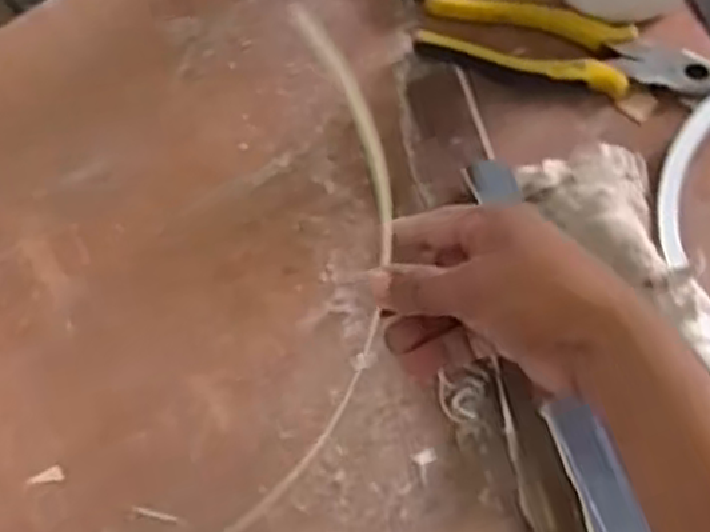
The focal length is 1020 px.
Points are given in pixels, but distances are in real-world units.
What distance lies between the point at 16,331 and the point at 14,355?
0.02 metres

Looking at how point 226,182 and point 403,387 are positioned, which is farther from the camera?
point 226,182

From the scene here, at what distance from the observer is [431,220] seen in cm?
52.1

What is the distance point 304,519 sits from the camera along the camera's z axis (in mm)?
605

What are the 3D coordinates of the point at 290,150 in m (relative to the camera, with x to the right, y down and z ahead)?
(-0.042, -0.078, 0.692)

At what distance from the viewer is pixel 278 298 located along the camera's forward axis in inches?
25.94

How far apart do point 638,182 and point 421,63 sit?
170mm

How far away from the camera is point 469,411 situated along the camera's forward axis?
24.01 inches

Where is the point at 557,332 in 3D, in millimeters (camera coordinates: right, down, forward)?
(89, 29, 440)

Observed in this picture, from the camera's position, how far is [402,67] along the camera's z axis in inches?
27.26

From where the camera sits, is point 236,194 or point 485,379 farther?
point 236,194

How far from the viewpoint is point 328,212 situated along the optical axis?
675 mm

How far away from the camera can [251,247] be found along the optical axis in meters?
0.67

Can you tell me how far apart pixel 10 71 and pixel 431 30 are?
28.6 centimetres

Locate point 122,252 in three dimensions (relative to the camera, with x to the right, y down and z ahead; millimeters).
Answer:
(-149, -9, 686)

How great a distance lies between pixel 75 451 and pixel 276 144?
231 mm

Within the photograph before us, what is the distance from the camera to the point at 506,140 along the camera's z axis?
26.38 inches

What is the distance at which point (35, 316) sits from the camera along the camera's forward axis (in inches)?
26.77

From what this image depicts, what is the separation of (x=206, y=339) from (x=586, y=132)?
0.28 meters

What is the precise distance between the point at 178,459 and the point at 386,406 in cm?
13.0
